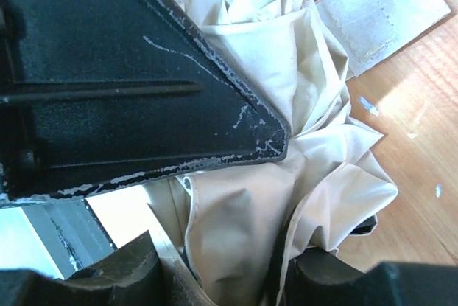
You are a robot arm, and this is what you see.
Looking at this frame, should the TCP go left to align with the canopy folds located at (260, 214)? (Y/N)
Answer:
N
